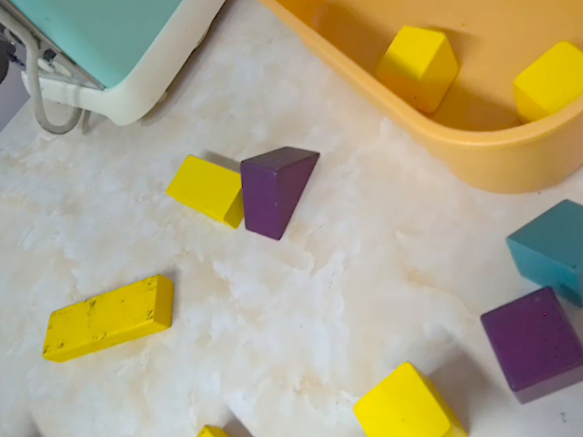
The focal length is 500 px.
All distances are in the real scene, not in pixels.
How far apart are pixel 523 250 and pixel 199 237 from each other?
0.681 ft

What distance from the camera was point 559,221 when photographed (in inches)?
7.97

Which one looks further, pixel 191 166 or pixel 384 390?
pixel 191 166

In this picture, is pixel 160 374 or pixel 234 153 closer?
pixel 160 374

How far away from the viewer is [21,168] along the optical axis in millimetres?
482

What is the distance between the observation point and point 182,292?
1.042 feet

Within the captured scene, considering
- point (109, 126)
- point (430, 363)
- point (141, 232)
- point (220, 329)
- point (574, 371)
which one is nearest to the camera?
point (574, 371)

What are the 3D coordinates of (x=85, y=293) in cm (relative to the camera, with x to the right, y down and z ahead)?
(-14.2, 4.8, 36.3)

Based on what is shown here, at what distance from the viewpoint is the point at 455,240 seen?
0.242 metres

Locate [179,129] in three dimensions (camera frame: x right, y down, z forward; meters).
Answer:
(-0.085, -0.065, 0.391)

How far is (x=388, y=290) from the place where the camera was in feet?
0.816

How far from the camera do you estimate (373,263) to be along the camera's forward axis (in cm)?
25.9

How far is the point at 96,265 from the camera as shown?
14.57 inches

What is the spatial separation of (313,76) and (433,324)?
0.612 ft

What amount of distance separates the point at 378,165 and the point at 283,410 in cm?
13.4

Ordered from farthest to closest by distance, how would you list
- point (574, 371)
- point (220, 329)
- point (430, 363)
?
point (220, 329) > point (430, 363) > point (574, 371)

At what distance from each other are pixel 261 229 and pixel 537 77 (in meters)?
0.170

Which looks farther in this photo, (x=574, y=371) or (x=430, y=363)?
(x=430, y=363)

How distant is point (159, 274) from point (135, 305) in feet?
0.071

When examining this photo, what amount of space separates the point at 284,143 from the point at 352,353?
14.2 cm

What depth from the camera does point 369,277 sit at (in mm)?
258

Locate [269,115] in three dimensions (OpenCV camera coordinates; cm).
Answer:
(-1.4, -6.7, 34.7)

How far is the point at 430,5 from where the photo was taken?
31.0cm
